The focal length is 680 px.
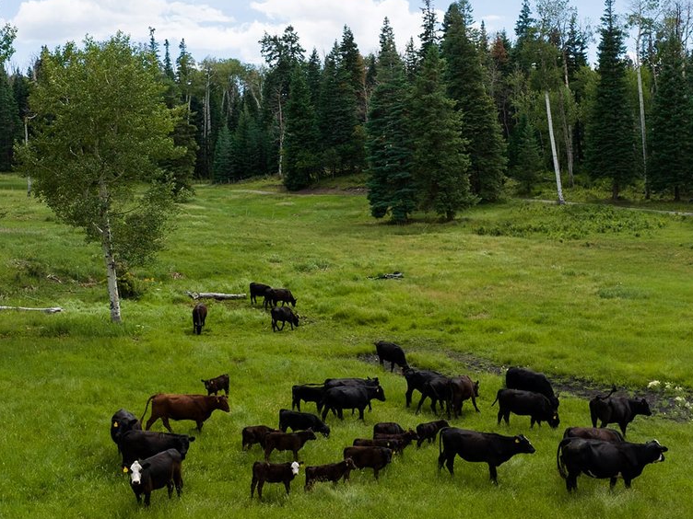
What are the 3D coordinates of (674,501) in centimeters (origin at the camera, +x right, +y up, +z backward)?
(629, -467, -1255)

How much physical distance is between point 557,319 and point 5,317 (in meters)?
22.5

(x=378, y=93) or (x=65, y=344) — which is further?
(x=378, y=93)

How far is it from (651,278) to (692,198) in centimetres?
3738

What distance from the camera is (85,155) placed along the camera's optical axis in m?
26.8

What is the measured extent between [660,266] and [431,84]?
107 feet

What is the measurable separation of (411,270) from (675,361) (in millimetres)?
19665

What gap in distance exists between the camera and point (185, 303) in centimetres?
3320

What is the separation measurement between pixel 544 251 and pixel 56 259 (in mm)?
31035

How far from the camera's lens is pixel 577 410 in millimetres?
19132

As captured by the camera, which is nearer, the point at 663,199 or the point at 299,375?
the point at 299,375

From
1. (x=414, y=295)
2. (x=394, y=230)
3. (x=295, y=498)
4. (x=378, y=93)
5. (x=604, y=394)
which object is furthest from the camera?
(x=378, y=93)

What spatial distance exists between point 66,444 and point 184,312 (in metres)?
15.3

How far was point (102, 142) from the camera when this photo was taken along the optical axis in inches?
1060

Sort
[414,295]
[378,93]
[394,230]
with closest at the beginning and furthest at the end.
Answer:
[414,295] < [394,230] < [378,93]

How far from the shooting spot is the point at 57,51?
28093 millimetres

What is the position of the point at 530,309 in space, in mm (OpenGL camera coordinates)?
(8611, -2350, -31247)

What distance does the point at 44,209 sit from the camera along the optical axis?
216 ft

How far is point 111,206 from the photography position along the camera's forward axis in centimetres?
2753

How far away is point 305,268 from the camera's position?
42.1 metres

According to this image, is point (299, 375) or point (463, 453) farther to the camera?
point (299, 375)

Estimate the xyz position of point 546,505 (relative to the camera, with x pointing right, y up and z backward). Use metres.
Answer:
(3.76, -4.62, -12.44)

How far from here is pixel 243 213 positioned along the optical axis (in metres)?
72.5
